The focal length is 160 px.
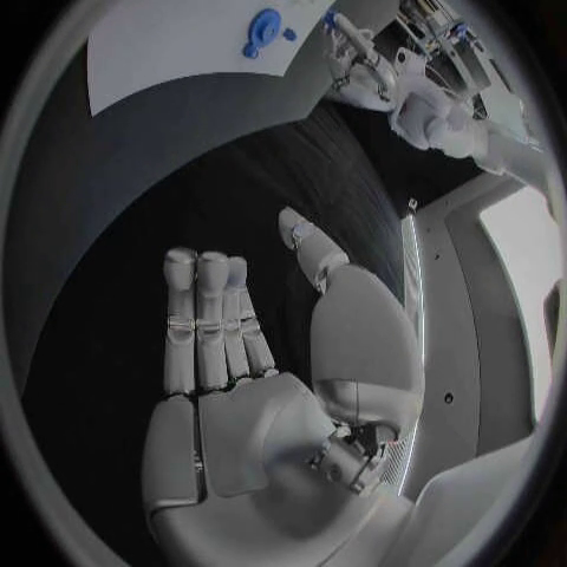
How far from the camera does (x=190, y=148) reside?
252 mm

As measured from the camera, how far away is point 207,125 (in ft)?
0.79

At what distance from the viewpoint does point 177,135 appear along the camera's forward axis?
0.20 metres
